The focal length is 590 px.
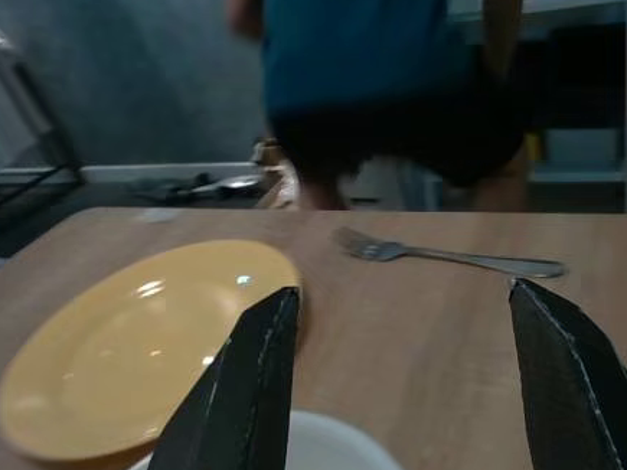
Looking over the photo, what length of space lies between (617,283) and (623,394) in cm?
32.6

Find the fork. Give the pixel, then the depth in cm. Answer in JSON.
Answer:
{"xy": [450, 257], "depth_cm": 43.2}

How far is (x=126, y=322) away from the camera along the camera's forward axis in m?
0.474

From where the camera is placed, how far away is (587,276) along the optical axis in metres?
0.373

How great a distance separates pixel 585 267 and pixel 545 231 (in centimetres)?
5.2

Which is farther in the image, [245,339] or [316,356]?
[316,356]

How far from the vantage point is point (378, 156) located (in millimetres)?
1027

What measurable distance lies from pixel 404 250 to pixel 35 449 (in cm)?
28.0

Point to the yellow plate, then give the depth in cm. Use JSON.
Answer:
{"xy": [129, 345], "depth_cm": 45.1}

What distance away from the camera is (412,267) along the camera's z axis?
442 mm

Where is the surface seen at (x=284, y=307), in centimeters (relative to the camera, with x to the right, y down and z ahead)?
(-0.5, 1.2, 9.9)

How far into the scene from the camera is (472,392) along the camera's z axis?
1.071ft

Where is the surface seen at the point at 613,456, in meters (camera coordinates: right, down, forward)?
(0.036, 0.026, 0.068)

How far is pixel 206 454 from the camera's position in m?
0.069

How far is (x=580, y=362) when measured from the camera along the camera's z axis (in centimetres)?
7.7

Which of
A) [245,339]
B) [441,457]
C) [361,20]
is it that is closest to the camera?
[245,339]

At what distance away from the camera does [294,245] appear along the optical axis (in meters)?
0.515

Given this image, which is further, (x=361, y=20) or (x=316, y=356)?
(x=361, y=20)

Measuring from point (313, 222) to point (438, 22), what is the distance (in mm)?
529
